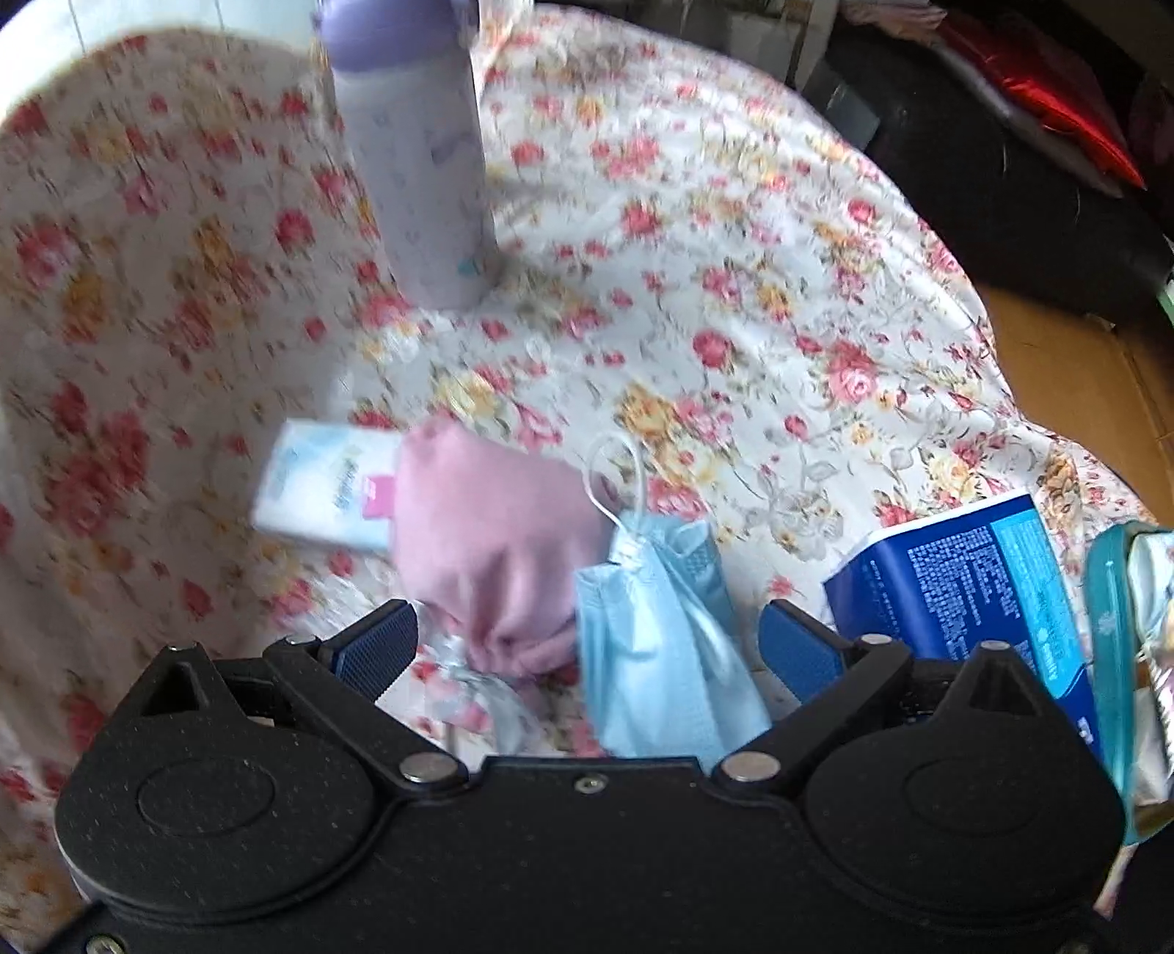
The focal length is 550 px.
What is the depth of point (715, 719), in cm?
13.5
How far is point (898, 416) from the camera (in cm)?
25.3
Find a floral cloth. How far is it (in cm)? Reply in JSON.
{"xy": [719, 282], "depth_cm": 29.8}
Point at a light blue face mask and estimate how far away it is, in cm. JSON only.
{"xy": [666, 677], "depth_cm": 14.6}
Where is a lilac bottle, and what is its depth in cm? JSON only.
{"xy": [401, 64], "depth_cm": 15.8}
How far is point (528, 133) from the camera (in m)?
0.35
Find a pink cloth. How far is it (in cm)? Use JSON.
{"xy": [495, 528], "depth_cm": 16.9}
